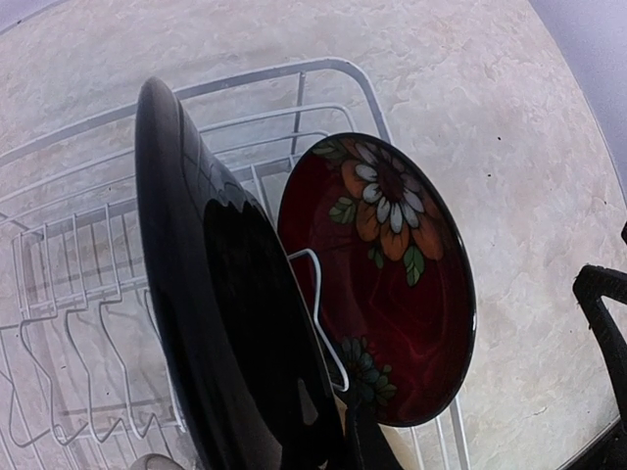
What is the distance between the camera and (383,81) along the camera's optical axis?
1.001 ft

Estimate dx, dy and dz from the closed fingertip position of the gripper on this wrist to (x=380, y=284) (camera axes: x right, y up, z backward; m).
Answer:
(0.031, 0.027, -0.073)

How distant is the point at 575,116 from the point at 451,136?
0.222m

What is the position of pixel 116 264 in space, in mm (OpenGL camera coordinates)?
(-160, -24, -248)

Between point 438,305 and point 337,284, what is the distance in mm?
64

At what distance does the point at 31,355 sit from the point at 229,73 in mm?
315

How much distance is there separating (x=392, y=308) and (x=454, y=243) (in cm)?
5.1

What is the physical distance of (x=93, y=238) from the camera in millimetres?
248

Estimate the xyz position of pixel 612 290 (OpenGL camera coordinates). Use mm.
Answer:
(125, -23, -106)

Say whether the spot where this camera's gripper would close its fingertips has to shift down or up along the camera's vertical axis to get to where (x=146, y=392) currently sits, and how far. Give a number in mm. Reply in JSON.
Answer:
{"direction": "down", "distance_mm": 74}

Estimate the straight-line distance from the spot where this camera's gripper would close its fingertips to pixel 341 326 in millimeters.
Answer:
94

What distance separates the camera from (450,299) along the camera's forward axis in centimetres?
13.2

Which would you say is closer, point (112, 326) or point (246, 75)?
point (246, 75)

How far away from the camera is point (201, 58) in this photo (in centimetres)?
28.6

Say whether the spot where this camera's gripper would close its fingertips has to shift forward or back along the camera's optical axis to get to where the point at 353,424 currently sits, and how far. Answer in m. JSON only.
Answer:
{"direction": "back", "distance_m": 0.020}

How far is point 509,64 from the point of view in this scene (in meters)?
0.337

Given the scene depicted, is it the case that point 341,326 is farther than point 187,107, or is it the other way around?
point 187,107

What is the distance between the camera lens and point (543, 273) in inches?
11.70

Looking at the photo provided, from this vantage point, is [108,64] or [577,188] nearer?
[108,64]

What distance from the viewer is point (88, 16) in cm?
27.9

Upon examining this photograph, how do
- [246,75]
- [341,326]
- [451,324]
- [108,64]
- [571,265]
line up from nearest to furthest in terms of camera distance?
[451,324] < [246,75] < [341,326] < [108,64] < [571,265]

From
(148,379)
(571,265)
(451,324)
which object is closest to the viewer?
(451,324)

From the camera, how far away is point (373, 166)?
6.19 inches

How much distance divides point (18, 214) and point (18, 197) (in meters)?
0.017

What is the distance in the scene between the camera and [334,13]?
1.029 feet

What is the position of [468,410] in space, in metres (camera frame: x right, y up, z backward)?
(0.140, -0.159, -0.265)

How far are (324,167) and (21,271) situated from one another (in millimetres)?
284
